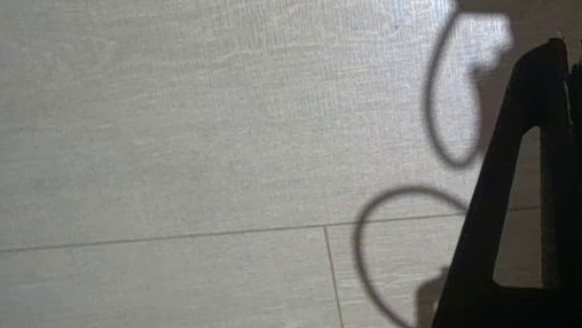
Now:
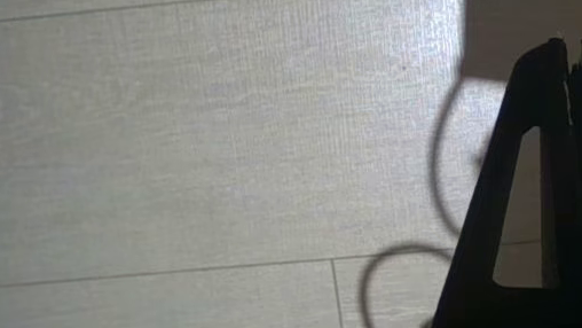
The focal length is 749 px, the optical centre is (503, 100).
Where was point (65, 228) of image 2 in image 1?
[45, 194]
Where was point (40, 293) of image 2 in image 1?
[24, 259]
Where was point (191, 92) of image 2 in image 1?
[170, 53]
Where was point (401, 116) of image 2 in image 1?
[394, 78]
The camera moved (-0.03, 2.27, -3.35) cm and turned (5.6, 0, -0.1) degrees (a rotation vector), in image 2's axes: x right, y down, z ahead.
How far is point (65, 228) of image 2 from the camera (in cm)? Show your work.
Same point in image 1: (45, 194)
Lens distortion: small
Without the rotation = (45, 194) rotated by (-5.6, 0, 0.1) degrees = (37, 269)
Shift in y = 269 - 228 = 41 px
Pixels from centre = 269 - 100 = 169 px
Depth = (focal length * move down - pixels from centre * move ahead) / shift = (749 * 2.27 - 169 * (-3.35)) / 41 = (1700.23 - (-566.15)) / 41 = 2266.38 / 41 = 55.3 cm
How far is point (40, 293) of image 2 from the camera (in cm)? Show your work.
Same point in image 1: (24, 259)
Lens distortion: small
Without the rotation = (24, 259) rotated by (-5.6, 0, 0.1) degrees = (11, 337)
Shift in y = 337 - 293 = 44 px
Pixels from centre = 337 - 100 = 237 px
Depth = (focal length * move down - pixels from centre * move ahead) / shift = (749 * 2.27 - 237 * (-3.35)) / 44 = (1700.23 - (-793.95)) / 44 = 2494.18 / 44 = 56.7 cm
